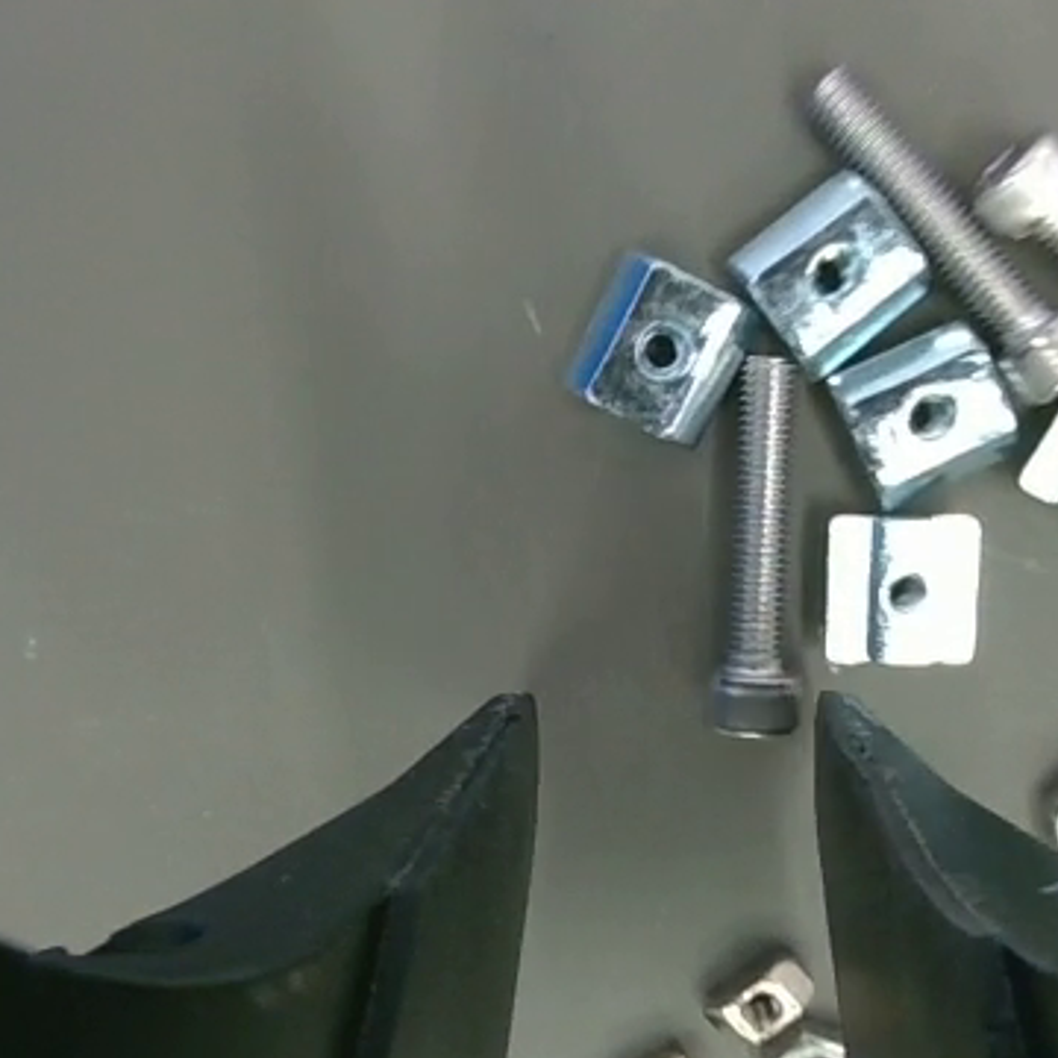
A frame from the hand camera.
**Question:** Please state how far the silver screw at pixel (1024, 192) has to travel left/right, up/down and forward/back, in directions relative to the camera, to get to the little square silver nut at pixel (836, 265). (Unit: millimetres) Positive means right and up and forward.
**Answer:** [-22, -7, 7]

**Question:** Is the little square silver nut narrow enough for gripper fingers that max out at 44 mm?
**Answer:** Yes.

